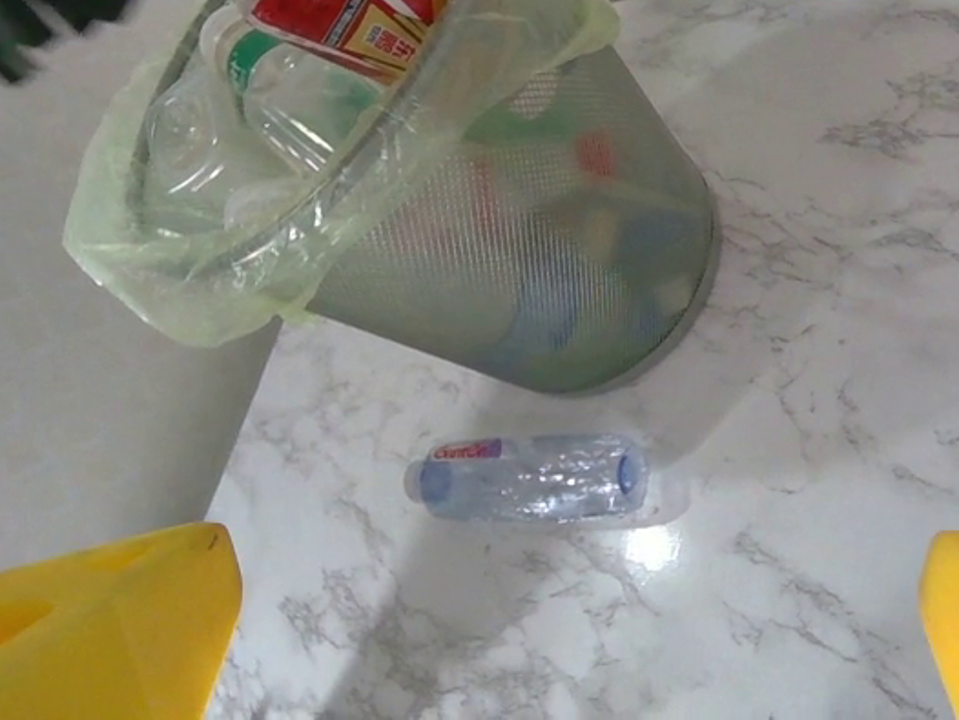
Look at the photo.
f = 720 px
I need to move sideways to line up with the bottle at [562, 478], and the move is 1.2 cm left.
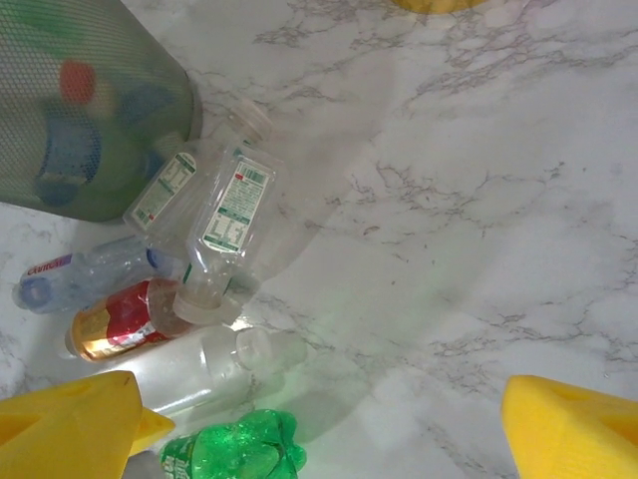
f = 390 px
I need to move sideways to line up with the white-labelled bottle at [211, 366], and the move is 9.0 cm left.
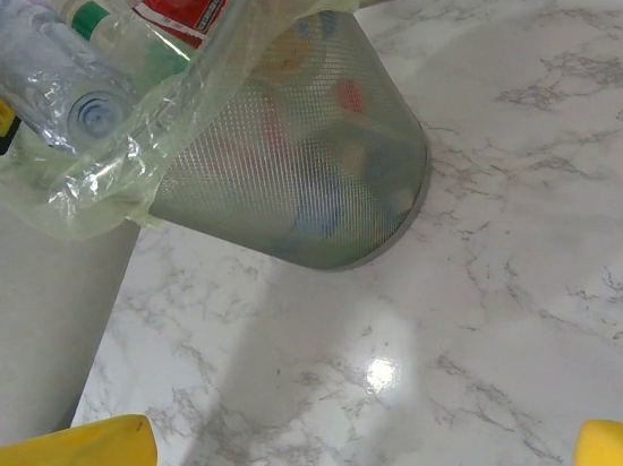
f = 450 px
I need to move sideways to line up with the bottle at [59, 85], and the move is 16.1 cm left.
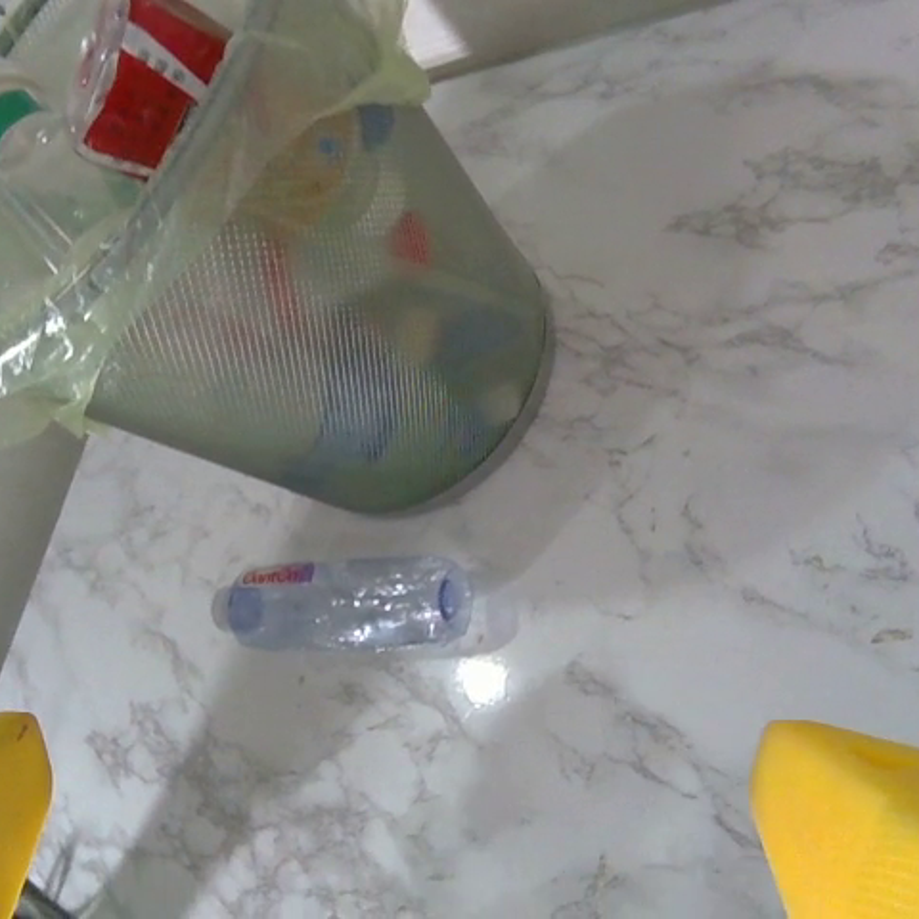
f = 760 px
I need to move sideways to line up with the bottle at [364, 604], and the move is 2.2 cm left.
